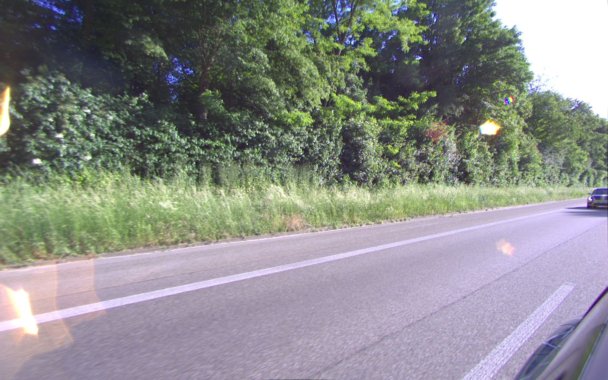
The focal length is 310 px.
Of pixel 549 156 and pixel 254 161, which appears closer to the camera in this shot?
pixel 254 161

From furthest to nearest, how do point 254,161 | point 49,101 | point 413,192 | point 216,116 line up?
point 413,192
point 254,161
point 216,116
point 49,101

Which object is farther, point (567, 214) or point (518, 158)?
point (518, 158)

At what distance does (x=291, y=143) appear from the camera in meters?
14.7

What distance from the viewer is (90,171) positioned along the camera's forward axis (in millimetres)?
10088

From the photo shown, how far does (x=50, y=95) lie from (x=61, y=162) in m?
2.14

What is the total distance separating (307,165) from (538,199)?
2421 cm

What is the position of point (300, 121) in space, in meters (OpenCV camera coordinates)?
(0.05, -3.13, 15.66)

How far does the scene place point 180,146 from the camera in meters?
12.2

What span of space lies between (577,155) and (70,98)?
6859 cm

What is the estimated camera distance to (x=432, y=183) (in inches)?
925

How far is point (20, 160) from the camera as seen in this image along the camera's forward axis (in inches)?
369

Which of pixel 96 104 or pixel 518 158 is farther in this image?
pixel 518 158

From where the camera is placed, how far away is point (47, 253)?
6.07 meters

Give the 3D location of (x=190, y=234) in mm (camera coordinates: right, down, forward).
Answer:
(-2754, 1158, 7876)

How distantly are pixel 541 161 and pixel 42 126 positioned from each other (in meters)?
53.0

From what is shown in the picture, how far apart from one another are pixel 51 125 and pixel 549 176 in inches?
2194

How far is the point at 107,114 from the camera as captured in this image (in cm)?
1064

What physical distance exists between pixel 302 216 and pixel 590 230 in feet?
31.7

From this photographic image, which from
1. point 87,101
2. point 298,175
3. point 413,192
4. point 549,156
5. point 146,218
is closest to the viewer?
point 146,218

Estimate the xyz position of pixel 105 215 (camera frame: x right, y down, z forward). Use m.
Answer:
(-4.23, 0.60, 6.84)

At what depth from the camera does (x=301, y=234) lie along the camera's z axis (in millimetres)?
9478

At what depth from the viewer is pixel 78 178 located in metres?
9.91
